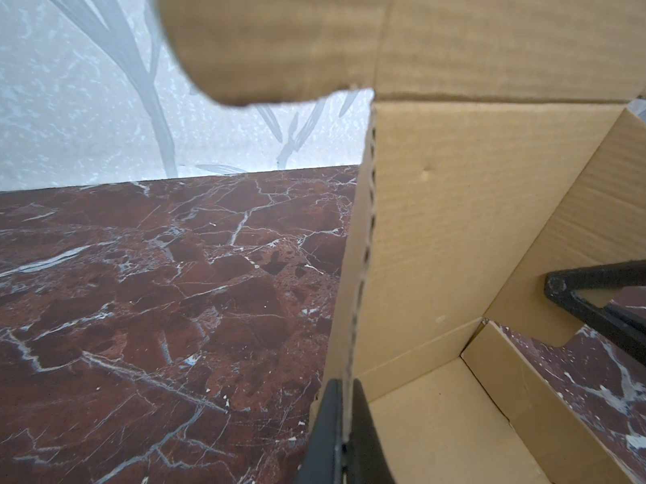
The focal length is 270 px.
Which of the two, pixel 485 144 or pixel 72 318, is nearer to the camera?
pixel 485 144

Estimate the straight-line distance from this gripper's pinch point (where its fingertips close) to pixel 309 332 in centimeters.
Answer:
18.5

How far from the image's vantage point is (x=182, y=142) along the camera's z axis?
517 millimetres

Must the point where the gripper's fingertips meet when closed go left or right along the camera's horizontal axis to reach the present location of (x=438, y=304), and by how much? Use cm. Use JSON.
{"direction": "right", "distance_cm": 5.7}

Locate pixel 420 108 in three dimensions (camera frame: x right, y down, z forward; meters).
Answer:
(0.022, -0.029, 0.060)

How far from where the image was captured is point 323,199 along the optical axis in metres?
0.484

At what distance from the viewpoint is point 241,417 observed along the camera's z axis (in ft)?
0.709

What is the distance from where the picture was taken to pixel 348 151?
2.069 ft

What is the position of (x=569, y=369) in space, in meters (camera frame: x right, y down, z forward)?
(0.245, 0.119, 0.250)

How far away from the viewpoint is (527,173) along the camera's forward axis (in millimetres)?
105

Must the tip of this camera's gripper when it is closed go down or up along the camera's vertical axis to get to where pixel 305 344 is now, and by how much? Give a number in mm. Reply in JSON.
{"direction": "down", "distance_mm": 43}

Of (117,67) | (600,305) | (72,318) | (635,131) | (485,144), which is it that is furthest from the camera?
(117,67)

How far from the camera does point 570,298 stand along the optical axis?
149 mm

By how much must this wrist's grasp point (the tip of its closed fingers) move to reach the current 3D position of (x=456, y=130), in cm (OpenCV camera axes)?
(2.7, -7.8, -2.5)

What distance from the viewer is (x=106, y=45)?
1.379ft

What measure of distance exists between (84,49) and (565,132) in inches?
22.75

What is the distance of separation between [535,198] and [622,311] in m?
0.086

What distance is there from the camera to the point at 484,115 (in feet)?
0.233

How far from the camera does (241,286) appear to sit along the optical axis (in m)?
0.317

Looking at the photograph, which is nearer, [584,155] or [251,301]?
[584,155]

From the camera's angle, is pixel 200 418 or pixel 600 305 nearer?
pixel 600 305

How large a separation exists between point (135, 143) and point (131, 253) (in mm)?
241

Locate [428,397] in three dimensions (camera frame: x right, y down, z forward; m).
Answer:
(0.089, 0.123, 0.223)

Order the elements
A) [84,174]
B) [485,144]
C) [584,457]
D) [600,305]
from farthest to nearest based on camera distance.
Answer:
[84,174], [584,457], [600,305], [485,144]

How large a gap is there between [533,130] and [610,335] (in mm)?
128

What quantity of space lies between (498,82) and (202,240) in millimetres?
376

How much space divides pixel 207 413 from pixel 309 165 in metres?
0.492
